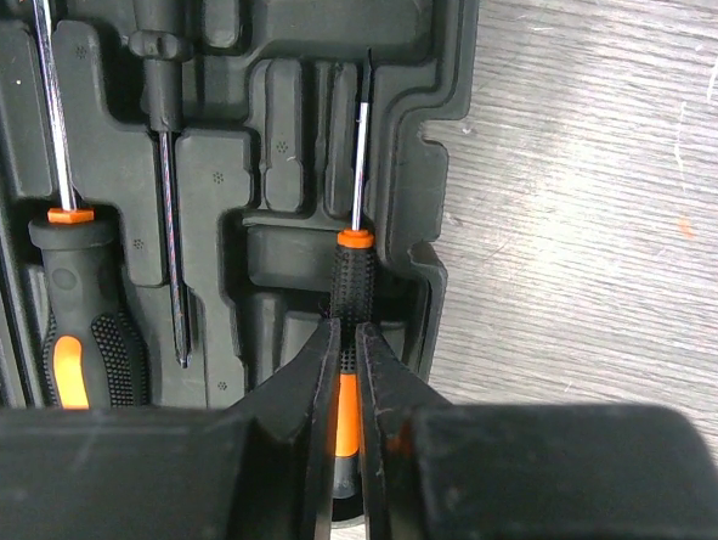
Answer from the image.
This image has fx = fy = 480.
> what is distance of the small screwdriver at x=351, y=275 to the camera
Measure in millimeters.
The camera is 139 millimeters from the small screwdriver at x=351, y=275.
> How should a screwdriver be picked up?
By its handle, lifting gently
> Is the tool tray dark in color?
Yes, the tool tray is dark gray.
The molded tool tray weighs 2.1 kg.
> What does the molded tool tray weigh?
2.1 kg
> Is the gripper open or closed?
Closed on a handle
